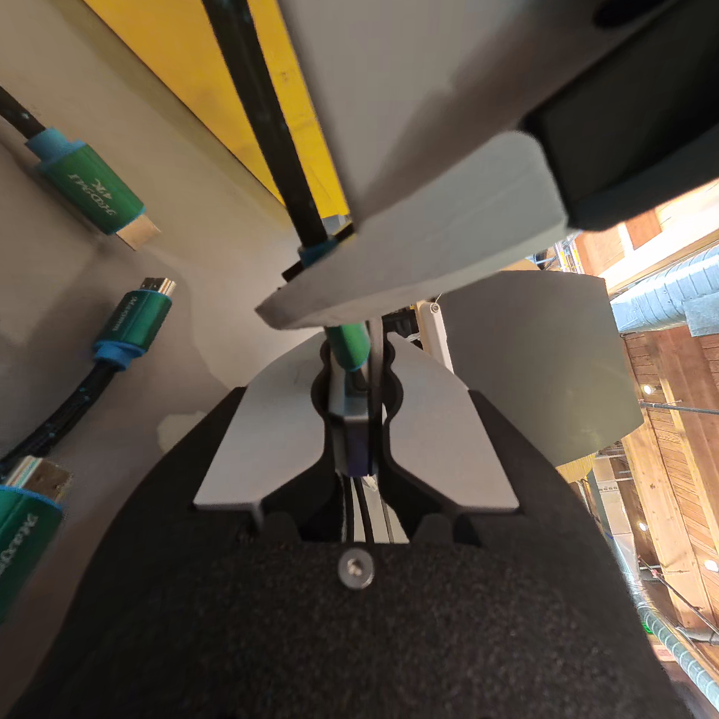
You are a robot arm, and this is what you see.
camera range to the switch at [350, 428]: 0.091 meters
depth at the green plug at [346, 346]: 0.078 meters
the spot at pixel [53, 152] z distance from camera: 0.102 meters
